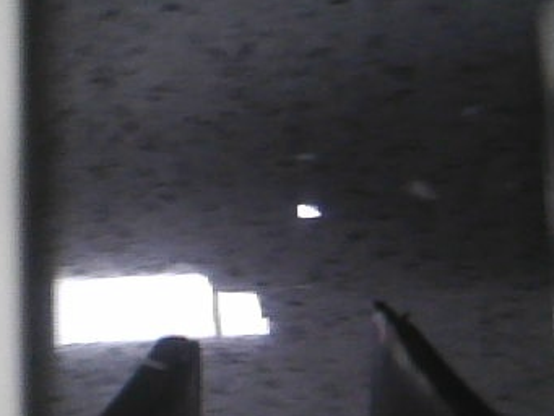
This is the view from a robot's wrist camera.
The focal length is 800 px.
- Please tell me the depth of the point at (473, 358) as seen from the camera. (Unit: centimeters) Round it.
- 21cm
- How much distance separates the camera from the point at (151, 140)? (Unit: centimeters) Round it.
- 20cm
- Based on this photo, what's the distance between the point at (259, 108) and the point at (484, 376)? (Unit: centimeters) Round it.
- 9cm
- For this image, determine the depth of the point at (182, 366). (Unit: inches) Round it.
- 4in
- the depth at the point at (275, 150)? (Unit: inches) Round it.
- 8in
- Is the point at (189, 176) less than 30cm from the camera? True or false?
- True
